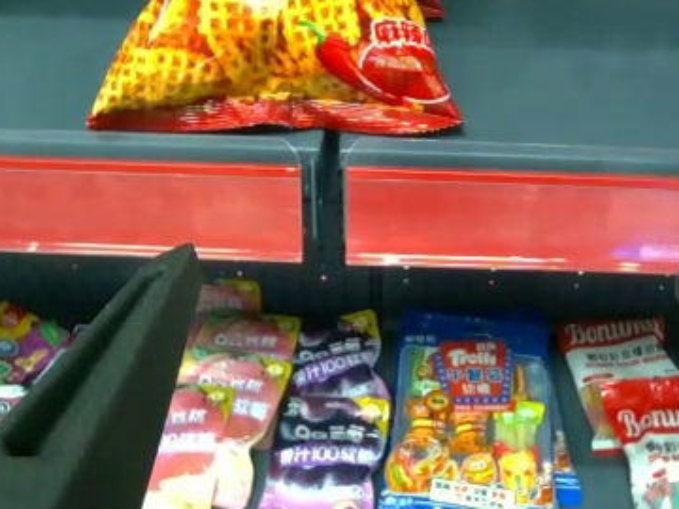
Q1. Quick one: depth of pixel (408, 83), in centimetres? No need to be exact.
A1. 25

Q2. which one is more distant pixel (187, 440) or pixel (553, 251)
A2. pixel (187, 440)

Q3. Please tell me the depth of pixel (472, 293) as seen from the camera. Report lengths in centimetres. No need to be exact.
A3. 70

